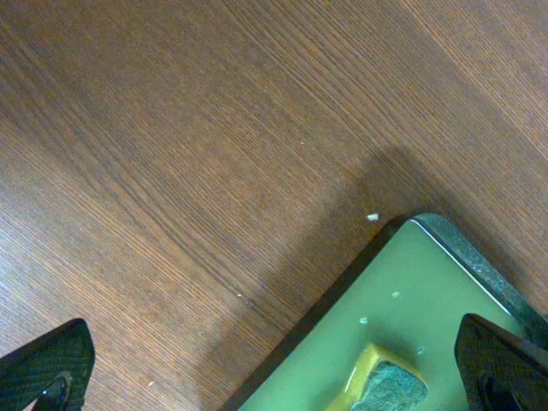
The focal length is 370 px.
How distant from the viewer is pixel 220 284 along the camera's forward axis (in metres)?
0.298

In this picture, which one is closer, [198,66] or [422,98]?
[198,66]

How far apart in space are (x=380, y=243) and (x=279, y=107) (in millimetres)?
139

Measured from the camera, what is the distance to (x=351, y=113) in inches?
11.86

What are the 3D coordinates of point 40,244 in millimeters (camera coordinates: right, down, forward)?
(-177, 30, 281)

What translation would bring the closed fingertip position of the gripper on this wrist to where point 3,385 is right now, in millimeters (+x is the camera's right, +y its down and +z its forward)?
(-47, -2, -30)

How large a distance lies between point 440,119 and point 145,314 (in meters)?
0.289

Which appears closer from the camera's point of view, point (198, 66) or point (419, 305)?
point (198, 66)

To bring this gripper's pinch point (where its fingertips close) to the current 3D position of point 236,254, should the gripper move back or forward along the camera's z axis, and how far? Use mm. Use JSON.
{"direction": "forward", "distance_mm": 203}

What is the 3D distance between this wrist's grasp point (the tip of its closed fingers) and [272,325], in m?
0.220

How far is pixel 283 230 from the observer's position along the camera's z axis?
30.1 centimetres

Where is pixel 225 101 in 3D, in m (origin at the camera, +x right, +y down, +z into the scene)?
(-0.038, -0.081, 0.290)

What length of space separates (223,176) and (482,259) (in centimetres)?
20.9

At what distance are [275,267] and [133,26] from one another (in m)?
0.216

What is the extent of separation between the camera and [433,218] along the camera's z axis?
0.922 feet

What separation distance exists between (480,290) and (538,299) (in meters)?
0.063

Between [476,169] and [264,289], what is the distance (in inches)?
8.20

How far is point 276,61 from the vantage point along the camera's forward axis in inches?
11.51

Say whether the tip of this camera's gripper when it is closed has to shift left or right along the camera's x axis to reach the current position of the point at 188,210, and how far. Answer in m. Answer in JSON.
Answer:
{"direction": "left", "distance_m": 0.067}

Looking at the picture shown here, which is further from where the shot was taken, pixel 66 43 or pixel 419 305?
pixel 419 305

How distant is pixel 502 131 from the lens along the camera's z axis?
0.317 m

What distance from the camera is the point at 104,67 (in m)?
0.278

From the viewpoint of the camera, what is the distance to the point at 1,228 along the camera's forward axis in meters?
0.277

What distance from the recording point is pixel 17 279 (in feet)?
0.921

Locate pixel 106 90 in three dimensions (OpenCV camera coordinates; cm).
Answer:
(-12.6, -8.6, 28.0)
